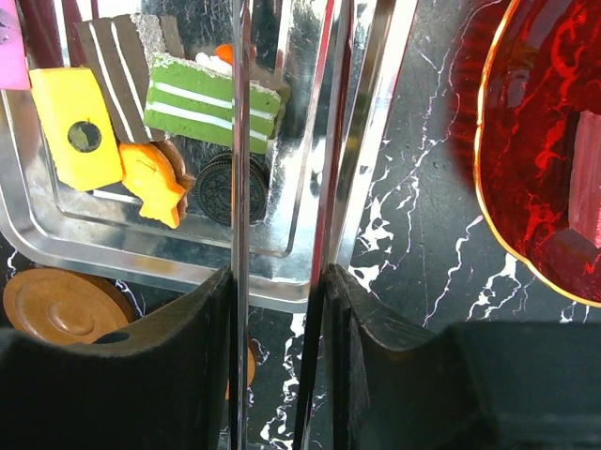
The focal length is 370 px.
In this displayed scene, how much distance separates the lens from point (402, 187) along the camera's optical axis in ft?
0.775

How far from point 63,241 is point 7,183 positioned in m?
0.054

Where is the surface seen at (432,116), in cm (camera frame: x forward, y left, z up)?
(21.4, -7.6, 6.5)

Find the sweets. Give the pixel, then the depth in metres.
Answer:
(211, 103), 0.182 metres

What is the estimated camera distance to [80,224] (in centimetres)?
27.4

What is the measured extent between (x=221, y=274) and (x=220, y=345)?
0.091 ft

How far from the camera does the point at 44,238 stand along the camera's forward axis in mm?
280

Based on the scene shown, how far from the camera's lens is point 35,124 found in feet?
0.785

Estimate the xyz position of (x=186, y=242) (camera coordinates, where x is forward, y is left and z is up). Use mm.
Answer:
(272, 85, -10)

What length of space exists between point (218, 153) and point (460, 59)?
0.151 metres

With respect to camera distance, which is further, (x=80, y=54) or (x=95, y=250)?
(x=95, y=250)

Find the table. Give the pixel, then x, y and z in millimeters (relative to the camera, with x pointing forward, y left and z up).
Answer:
(413, 244), at (255, -78, -11)

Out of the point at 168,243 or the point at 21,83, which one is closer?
the point at 21,83

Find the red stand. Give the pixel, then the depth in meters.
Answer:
(545, 141), 0.213 meters

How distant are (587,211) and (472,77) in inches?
3.93

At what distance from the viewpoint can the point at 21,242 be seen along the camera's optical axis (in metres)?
0.276

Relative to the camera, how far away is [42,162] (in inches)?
9.93

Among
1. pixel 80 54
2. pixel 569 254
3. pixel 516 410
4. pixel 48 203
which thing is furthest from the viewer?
pixel 48 203

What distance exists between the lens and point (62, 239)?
0.282 metres

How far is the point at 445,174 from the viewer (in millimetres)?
230

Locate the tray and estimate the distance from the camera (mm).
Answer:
(122, 253), 282 mm
